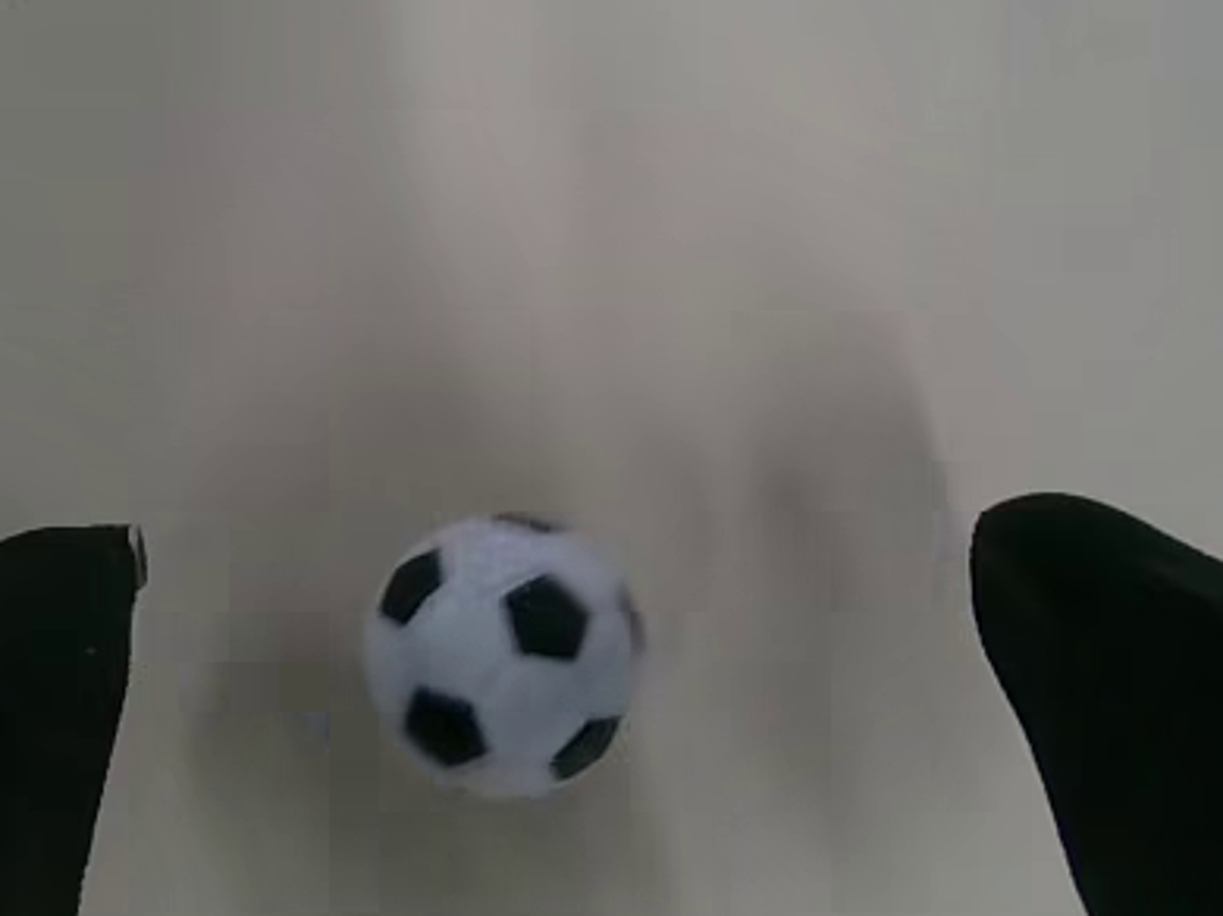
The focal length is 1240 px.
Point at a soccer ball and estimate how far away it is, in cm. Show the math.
Pixel: (500, 657)
Edge pixels: (365, 655), (644, 655)
Size in pixels = 644 - 365 = 279 px
True size ≈ 2.3 cm
Depth = focal length × true size / size in pixels = 1240 × 2.3 / 279 = 10.2 cm
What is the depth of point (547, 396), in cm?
12.2
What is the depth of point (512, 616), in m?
0.10
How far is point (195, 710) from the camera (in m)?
0.11
